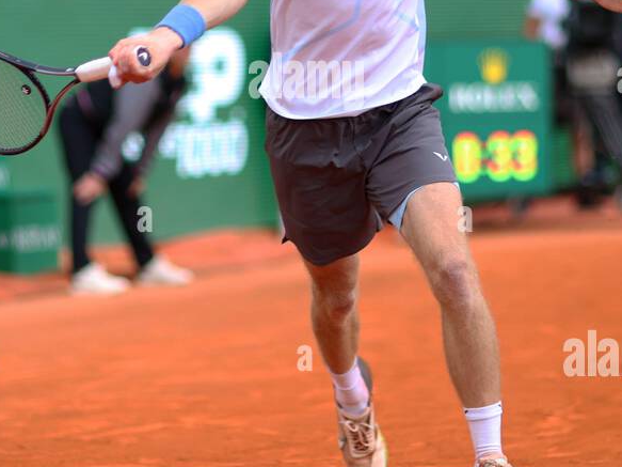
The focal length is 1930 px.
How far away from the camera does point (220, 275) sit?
1383cm

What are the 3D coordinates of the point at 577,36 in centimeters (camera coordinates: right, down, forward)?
(237, -175, 1716)

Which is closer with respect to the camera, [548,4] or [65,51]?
[65,51]

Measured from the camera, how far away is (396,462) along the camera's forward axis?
22.2 ft

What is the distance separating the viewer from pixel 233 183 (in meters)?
15.5

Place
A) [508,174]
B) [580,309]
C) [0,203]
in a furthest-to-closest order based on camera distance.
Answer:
1. [508,174]
2. [0,203]
3. [580,309]

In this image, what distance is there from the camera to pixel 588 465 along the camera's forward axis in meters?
6.48

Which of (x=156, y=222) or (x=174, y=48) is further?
(x=156, y=222)

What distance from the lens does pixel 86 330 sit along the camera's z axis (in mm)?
10853

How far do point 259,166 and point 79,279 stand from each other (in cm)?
327

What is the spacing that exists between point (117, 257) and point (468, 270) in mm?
8965

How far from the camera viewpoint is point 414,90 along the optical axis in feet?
18.9

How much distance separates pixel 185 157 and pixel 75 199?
101 inches

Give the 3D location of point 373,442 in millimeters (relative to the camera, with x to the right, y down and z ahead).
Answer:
(201, 668, 6236)

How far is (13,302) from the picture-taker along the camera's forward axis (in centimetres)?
1245

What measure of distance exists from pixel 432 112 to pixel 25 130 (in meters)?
1.32

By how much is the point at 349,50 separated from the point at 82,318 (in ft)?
19.7

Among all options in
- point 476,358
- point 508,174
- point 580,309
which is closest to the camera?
point 476,358

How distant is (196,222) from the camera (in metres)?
15.2

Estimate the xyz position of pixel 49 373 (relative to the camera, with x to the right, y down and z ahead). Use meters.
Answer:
(-1.25, 0.67, 9.27)

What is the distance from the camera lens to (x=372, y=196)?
568cm

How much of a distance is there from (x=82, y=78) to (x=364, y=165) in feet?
4.24

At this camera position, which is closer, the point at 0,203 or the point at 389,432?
the point at 389,432
